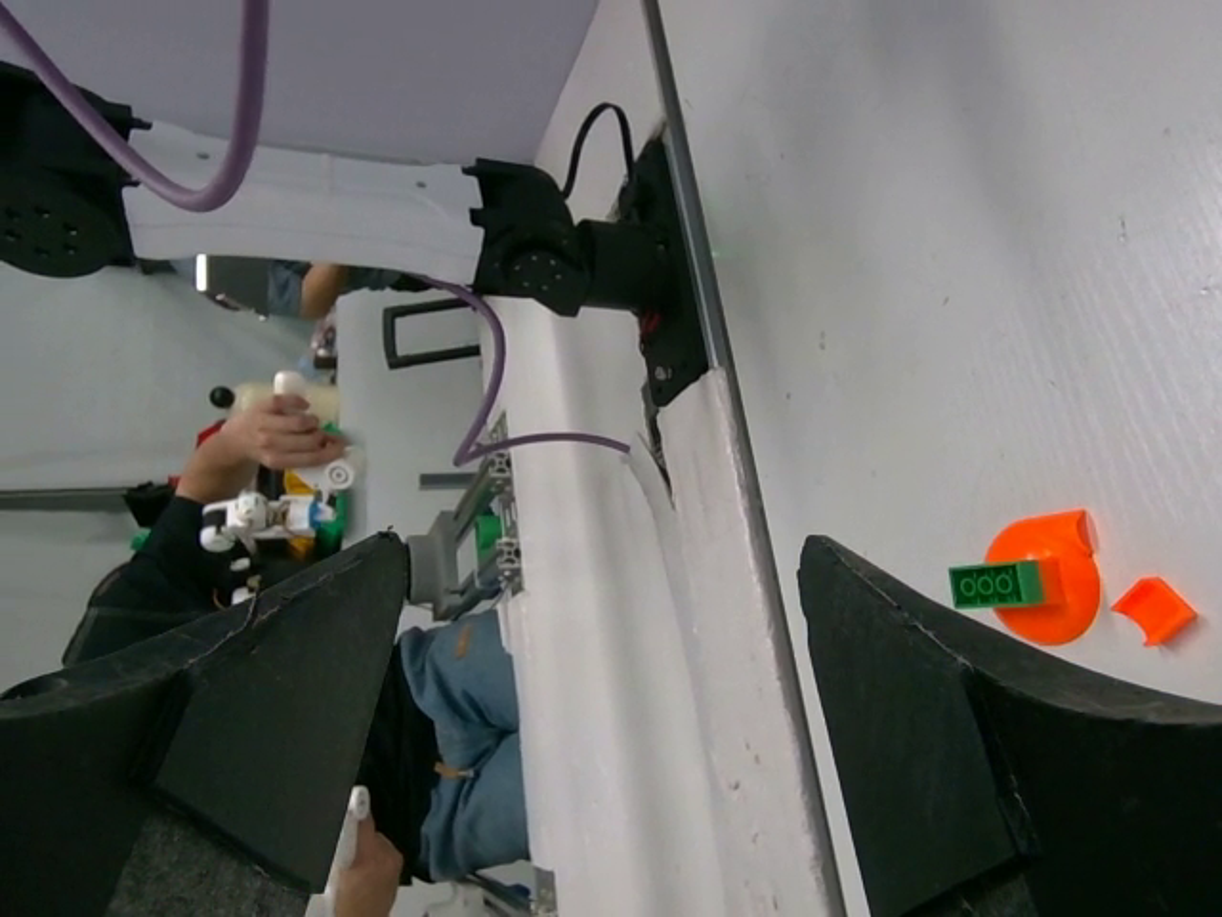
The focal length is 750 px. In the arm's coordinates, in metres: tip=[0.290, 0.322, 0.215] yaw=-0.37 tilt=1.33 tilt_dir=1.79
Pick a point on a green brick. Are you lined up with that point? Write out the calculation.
Green brick: at (990, 583)
Where the gripper would land if it went straight down: (1205, 533)
Offset right in the picture ≈ -0.057 m
Offset up in the picture ≈ -0.020 m
Picture right, in the arm's axes = (cos(yaw), sin(yaw)) = (cos(-0.37), sin(-0.37)) = (0.932, -0.362)
Picture up, in the arm's axes = (-sin(yaw), cos(yaw)) = (0.362, 0.932)
Move = offset right × picture right + offset up × picture up = -0.057 × (0.932, -0.362) + (-0.020) × (0.362, 0.932) = (-0.060, 0.002) m
Target = tip + move = (0.290, 0.322) + (-0.060, 0.002) = (0.230, 0.324) m
Distance to move = √((-0.060)² + 0.002²) = 0.060 m
Lined up (within 0.02 m)? 0.060 ≥ 0.02, so no
